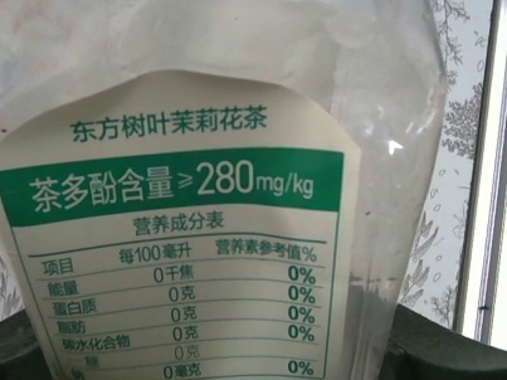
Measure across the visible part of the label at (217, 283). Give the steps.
Physical size ≈ 4.1 cm
Edges: (26, 282), (346, 285)
Apparent size = √((346 − 26)² + (285 − 282)²) = 320 px
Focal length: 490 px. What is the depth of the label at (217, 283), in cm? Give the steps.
Depth = focal length × physical size / apparent size = 490 × 4.1 / 320 = 6.3 cm
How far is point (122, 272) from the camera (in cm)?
6.2
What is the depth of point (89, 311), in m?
0.065
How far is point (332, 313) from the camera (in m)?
0.066
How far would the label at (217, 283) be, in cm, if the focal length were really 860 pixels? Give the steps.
Depth = focal length × physical size / apparent size = 860 × 4.1 / 320 = 11.0 cm
